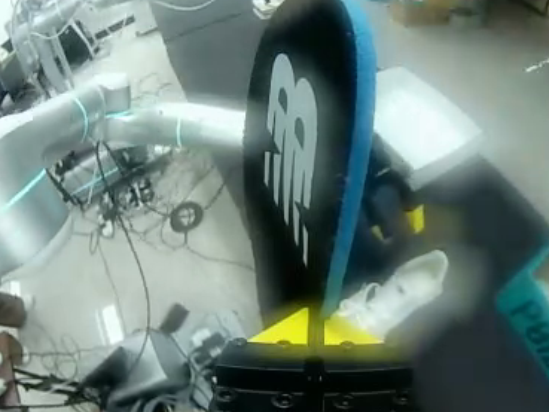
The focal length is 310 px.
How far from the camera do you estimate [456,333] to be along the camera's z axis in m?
0.55

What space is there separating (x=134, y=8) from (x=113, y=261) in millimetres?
3304

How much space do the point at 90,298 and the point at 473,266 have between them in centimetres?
186.7

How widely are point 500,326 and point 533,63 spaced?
3380mm

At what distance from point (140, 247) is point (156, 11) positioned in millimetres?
1635

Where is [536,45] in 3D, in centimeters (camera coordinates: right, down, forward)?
(314.4, -200.1, 246.7)

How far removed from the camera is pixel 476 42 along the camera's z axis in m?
2.52

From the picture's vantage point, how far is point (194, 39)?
142.3 cm

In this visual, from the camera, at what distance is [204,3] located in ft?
5.70

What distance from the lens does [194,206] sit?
5.871 ft

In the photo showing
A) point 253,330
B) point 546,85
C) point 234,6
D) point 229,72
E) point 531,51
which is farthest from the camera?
point 531,51

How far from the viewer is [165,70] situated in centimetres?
276.0

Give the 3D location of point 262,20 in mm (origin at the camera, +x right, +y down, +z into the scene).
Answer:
(-91, -958, 1430)

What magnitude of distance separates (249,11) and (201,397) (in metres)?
1.93

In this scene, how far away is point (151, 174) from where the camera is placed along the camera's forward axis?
1.97 metres

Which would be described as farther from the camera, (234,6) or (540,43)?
(540,43)

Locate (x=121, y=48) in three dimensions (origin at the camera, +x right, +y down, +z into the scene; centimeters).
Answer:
(-209.3, -201.0, 341.2)

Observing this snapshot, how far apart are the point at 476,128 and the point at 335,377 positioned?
2.880 ft

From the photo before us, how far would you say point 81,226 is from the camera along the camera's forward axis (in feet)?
6.07

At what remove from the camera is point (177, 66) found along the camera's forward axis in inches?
50.56

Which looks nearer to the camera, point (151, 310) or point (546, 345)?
point (546, 345)

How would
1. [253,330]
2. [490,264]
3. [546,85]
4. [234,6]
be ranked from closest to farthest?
[490,264], [253,330], [234,6], [546,85]

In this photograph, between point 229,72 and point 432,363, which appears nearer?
point 432,363
